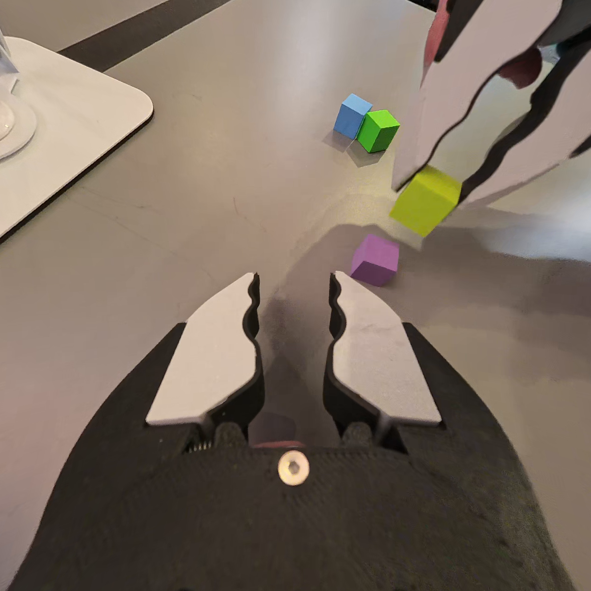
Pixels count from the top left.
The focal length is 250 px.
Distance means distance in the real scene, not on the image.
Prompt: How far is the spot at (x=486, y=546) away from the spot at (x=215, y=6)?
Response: 52.0 cm.

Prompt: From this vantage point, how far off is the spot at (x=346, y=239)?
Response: 20.7 cm.

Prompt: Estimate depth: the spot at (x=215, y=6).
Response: 32.2 cm.

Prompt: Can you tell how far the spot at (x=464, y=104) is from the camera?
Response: 11.4 cm.

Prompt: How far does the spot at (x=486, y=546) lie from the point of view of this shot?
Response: 4.0 cm.

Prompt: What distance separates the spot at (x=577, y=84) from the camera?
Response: 10.2 cm.

